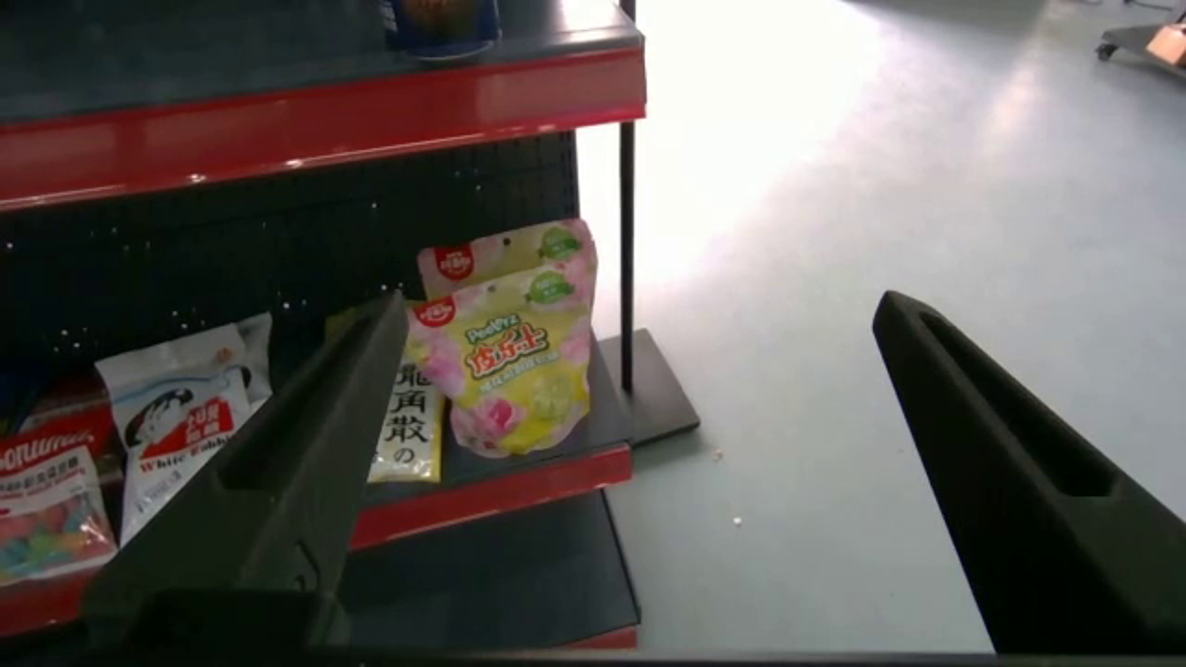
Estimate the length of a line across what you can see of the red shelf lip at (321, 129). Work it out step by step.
Real size ≈ 4.0 cm
Endpoints: (315, 87), (326, 164)
Size in pixels = √((326 − 315)² + (164 − 87)²) = 78 px
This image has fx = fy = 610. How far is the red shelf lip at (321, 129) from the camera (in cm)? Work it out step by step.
Distance = focal length × real size ÷ size in pixels = 610 × 4.0 ÷ 78 = 31.3 cm
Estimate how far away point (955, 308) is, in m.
1.617
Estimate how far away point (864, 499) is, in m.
1.256
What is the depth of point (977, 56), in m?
2.511
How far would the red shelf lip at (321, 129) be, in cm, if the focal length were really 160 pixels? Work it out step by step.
Distance = focal length × real size ÷ size in pixels = 160 × 4.0 ÷ 78 = 8.2 cm
